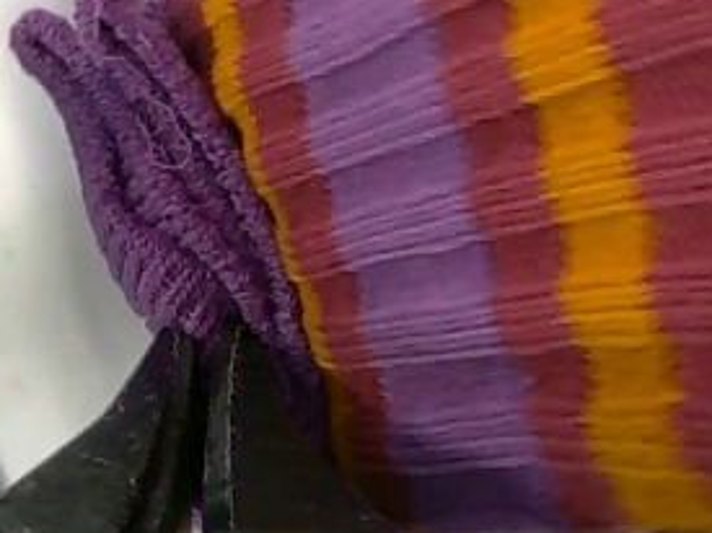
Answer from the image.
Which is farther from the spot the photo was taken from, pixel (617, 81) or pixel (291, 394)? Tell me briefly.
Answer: Ranking pixel (617, 81) and pixel (291, 394) by depth, the farther comes out as pixel (291, 394).
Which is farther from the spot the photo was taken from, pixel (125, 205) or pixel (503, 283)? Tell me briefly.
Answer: Ranking pixel (125, 205) and pixel (503, 283) by depth, the farther comes out as pixel (125, 205).
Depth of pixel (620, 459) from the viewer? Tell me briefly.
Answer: In this image, the depth of pixel (620, 459) is roughly 9.3 cm.
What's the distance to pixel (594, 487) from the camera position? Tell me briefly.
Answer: The camera sees pixel (594, 487) at a depth of 9.6 cm.
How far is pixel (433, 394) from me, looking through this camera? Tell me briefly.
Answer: In this image, the depth of pixel (433, 394) is roughly 10.8 cm.
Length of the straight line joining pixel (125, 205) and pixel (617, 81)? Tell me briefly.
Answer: A straight line from pixel (125, 205) to pixel (617, 81) would be 8.4 cm long.
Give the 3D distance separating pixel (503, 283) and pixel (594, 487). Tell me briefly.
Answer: In the real scene, pixel (503, 283) and pixel (594, 487) are separated by 2.0 cm, point to point.
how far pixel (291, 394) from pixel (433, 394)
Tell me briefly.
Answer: The real-world distance between pixel (291, 394) and pixel (433, 394) is approximately 2.5 cm.
